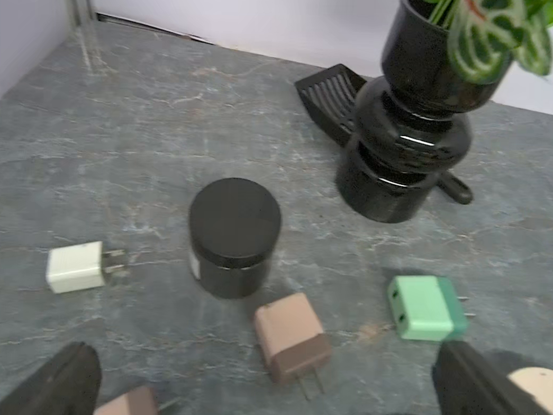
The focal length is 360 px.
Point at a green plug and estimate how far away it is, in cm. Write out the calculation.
Position in the image: (429, 316)
Endpoints: (391, 308), (461, 308)
Apparent size = 461 - 391 = 70 px
Actual size: about 5.1 cm
Depth = focal length * actual size / apparent size = 360 * 5.1 / 70 = 26.2 cm
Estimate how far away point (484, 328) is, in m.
0.292
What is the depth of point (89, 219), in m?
0.316
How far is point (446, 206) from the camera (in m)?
0.378
